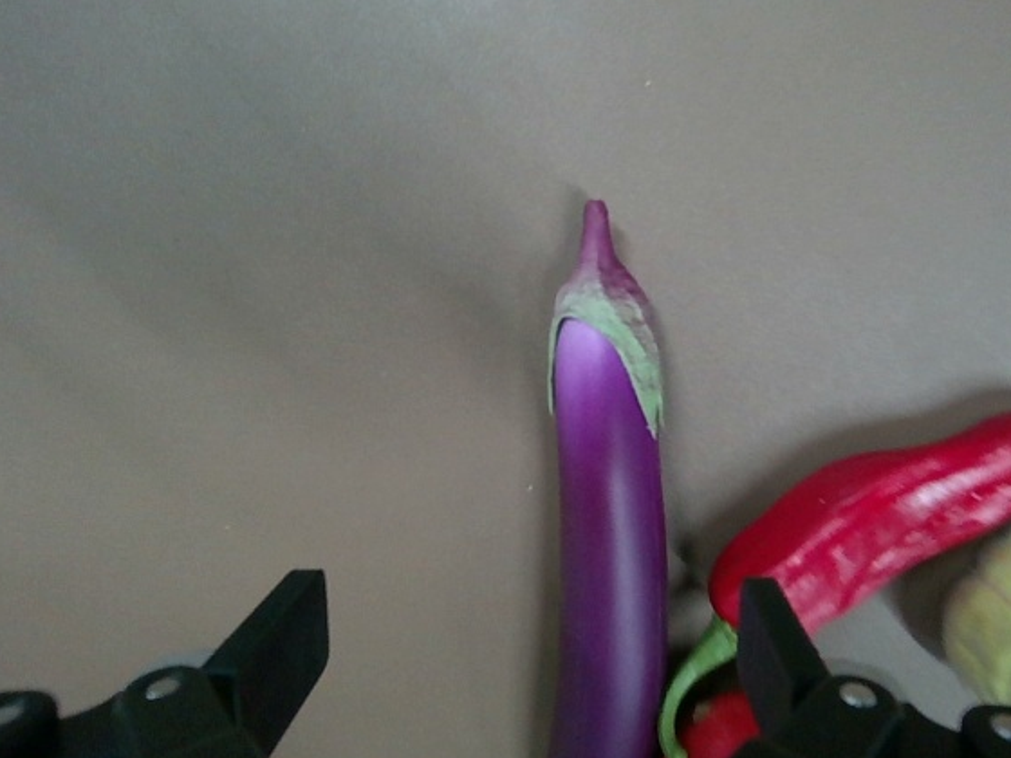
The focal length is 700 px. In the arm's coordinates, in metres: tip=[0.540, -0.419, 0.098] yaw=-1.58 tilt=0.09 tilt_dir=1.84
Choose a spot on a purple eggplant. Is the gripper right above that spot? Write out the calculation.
Purple eggplant: pixel (605, 361)
Going straight down, the gripper lands at: (565, 514)
Gap right in the picture ≈ 0.015 m
Gap up in the picture ≈ 0.052 m
Picture right, in the arm's axes = (cos(yaw), sin(yaw)) = (cos(-1.58), sin(-1.58)) = (-0.009, -1.000)
Picture up, in the arm's axes = (-sin(yaw), cos(yaw)) = (1.000, -0.009)
Move = gap right × picture right + gap up × picture up = 0.015 × (-0.009, -1.000) + 0.052 × (1.000, -0.009) = (0.052, -0.015) m
Target = tip + move = (0.540, -0.419) + (0.052, -0.015) = (0.592, -0.434) m
Distance to move = √(0.052² + (-0.015)²) = 0.054 m
Lined up (within 0.02 m)? 0.054 ≥ 0.02, so no
